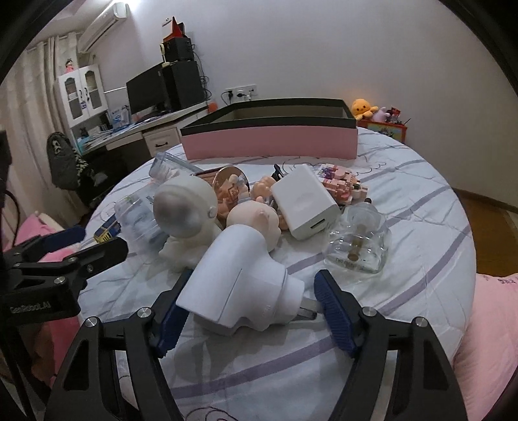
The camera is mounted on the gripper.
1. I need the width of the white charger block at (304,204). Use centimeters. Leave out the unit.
3.7
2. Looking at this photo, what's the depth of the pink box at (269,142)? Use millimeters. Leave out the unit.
264
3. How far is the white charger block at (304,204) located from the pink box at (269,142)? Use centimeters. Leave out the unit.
15.8
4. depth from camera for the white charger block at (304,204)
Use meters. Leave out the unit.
0.140
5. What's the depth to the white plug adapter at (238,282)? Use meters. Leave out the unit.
0.083
